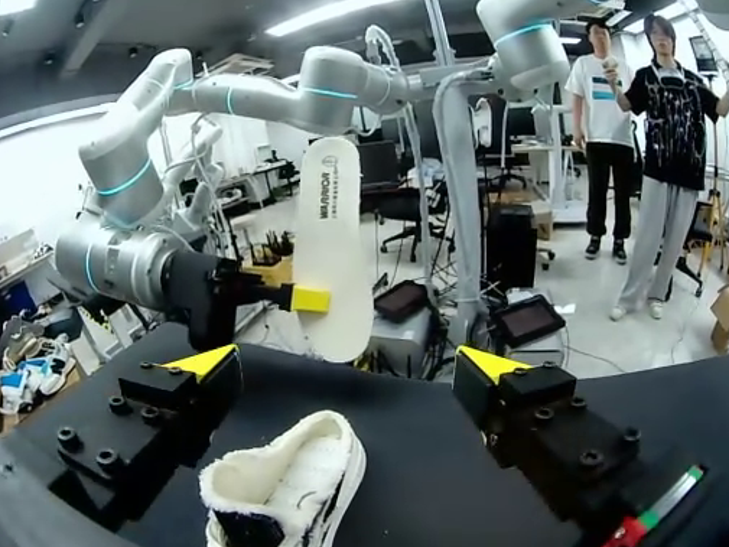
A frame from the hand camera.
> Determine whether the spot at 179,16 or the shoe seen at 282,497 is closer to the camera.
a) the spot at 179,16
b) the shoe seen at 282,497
b
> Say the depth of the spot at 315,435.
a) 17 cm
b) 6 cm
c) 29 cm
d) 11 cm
c
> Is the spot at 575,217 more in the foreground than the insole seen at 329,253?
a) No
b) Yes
a
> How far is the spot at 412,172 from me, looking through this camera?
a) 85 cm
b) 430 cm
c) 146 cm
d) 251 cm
c
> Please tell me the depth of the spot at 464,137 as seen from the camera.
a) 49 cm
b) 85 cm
b
